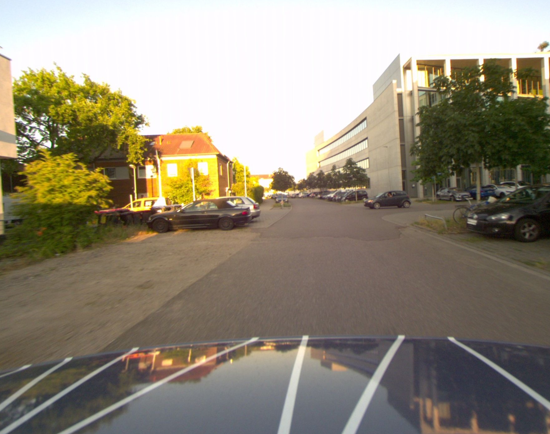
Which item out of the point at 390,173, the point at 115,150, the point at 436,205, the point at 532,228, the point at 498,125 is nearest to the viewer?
the point at 532,228

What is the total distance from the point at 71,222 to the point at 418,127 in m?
11.6

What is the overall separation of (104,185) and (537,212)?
1267 centimetres

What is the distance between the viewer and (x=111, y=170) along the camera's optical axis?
1237 inches

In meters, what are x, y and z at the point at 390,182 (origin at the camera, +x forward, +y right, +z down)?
(36.94, 15.95, -4.72)

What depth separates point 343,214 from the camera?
19794 mm

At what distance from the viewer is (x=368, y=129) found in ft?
148

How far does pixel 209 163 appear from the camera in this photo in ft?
99.8

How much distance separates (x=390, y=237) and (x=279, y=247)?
3965mm

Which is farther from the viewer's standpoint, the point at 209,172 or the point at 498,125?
the point at 209,172

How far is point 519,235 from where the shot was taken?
6.39 m

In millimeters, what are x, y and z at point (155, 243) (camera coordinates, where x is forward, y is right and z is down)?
(11027, -4281, 916)

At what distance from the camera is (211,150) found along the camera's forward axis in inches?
1204

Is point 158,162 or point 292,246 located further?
point 158,162

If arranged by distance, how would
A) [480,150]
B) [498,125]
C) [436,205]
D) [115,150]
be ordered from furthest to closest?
1. [115,150]
2. [436,205]
3. [480,150]
4. [498,125]

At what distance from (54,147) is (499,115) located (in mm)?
33194

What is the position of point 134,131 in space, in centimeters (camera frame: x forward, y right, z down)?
(2698, -1264, -792)

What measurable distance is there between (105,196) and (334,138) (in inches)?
2462

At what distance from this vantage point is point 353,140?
53704mm

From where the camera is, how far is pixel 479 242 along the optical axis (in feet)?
25.2

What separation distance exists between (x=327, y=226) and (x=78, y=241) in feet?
30.7

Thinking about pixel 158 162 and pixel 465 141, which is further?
pixel 158 162

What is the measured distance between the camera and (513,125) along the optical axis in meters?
7.98
